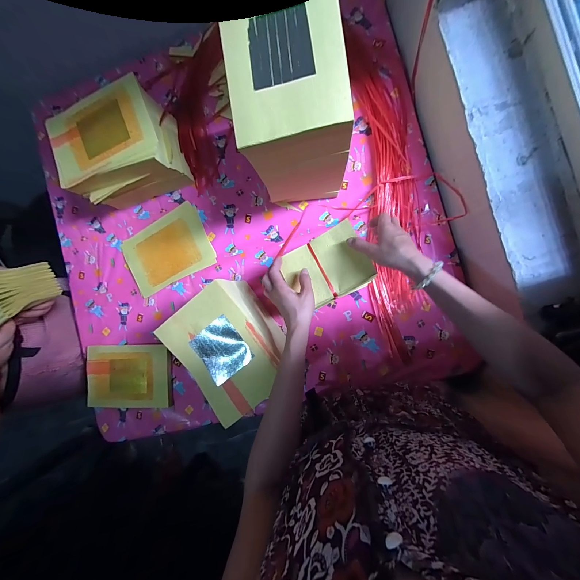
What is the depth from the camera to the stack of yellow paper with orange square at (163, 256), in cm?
68.6
